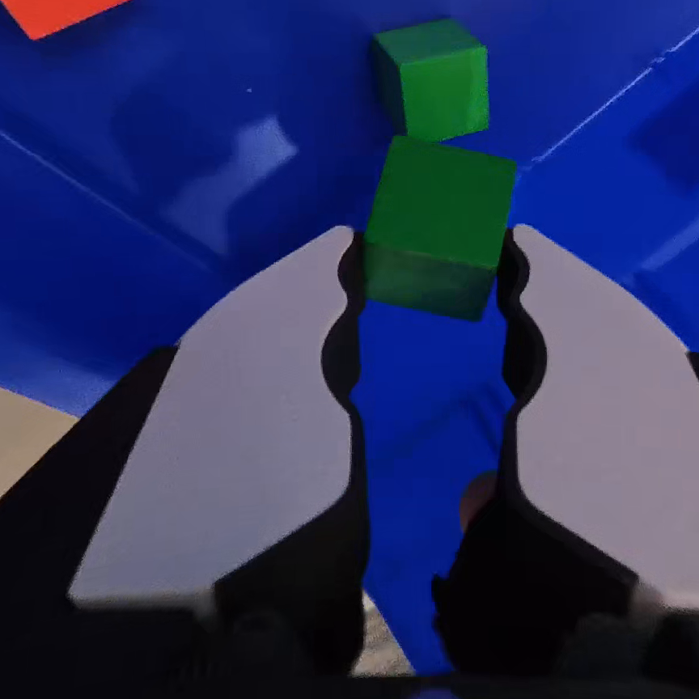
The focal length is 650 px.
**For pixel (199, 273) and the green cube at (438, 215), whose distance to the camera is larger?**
Pixel (199, 273)

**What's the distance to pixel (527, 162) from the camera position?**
17.6 centimetres

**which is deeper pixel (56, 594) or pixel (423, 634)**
Pixel (423, 634)

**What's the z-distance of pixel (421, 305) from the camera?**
13.0 centimetres

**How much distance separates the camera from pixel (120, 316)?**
14.3 centimetres

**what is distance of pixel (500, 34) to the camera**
14.8 centimetres

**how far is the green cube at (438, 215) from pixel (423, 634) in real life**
8.8 centimetres

